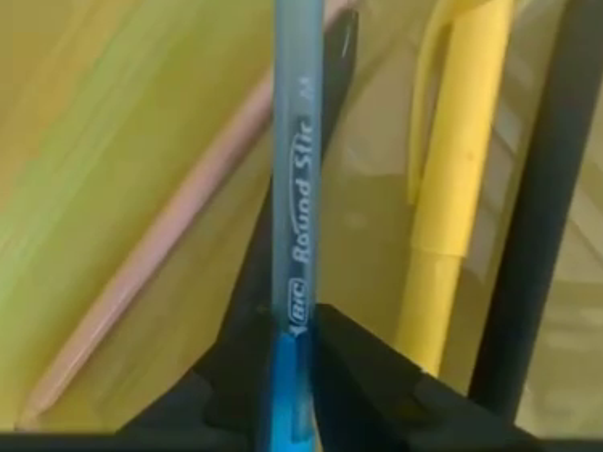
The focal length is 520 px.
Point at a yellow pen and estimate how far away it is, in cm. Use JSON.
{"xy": [471, 16], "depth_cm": 10.4}
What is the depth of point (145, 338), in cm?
12.8
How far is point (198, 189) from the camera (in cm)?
12.0
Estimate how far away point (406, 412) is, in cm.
6.2
